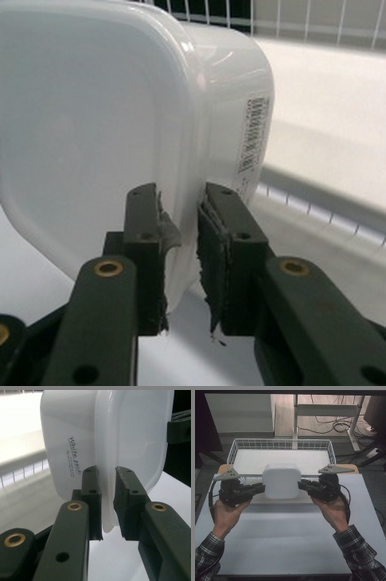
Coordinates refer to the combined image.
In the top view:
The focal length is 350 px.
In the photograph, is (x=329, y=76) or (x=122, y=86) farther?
(x=329, y=76)

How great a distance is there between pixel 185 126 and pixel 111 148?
0.05 m

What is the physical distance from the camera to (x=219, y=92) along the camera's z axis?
0.11 meters

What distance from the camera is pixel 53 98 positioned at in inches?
5.82

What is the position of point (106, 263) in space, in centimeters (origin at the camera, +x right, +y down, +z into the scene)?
(-1.7, 1.4, 6.6)

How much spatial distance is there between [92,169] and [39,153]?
0.118 feet

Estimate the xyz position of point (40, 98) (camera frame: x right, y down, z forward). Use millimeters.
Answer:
(-70, -44, 154)

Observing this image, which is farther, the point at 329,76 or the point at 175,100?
the point at 329,76

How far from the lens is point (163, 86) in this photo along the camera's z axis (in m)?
0.10

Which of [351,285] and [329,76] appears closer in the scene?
[329,76]

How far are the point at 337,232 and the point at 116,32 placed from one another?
13.42 inches

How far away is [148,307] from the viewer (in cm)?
7.4

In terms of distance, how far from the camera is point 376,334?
56 millimetres

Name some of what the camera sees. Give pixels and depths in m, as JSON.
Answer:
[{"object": "box", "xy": [114, 127], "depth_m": 0.127}]

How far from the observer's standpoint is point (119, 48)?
10.5 centimetres

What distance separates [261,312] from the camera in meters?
0.08

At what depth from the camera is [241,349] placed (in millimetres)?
318

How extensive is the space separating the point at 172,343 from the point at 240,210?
0.899 ft
